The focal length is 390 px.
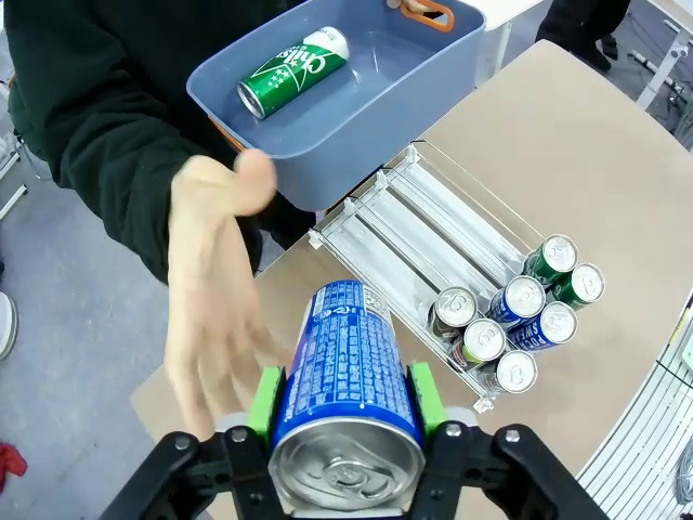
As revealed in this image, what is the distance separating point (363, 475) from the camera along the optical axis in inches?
4.09

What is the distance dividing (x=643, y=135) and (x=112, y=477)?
7.191 ft

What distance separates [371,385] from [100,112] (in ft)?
1.331

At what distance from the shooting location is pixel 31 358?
1.510 metres

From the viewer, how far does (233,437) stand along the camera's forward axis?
0.328 ft

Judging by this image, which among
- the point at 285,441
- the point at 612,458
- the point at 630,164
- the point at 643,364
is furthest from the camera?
the point at 630,164

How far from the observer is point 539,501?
0.077 metres

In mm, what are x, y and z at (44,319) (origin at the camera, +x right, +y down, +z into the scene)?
(-1585, 295, 1580)

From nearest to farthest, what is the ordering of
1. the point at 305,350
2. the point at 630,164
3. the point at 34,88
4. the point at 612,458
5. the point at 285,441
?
the point at 285,441 < the point at 305,350 < the point at 34,88 < the point at 612,458 < the point at 630,164

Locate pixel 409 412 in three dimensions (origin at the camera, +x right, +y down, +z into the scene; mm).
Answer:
(19, 47, 115)

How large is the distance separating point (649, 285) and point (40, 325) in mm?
2400

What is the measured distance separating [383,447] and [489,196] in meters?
0.602

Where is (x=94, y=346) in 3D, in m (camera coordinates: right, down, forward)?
(-1.180, 0.388, 1.516)

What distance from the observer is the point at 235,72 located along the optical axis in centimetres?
40.0

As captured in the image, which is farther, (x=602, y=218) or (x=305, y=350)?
(x=602, y=218)

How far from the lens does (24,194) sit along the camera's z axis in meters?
1.889

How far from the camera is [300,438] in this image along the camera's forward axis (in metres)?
0.101

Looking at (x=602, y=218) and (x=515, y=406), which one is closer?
(x=515, y=406)

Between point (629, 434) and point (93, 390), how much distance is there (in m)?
1.949

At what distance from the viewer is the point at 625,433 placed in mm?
587

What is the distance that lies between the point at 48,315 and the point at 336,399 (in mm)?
2157

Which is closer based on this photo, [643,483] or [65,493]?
[643,483]

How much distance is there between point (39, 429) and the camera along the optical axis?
137.7 centimetres
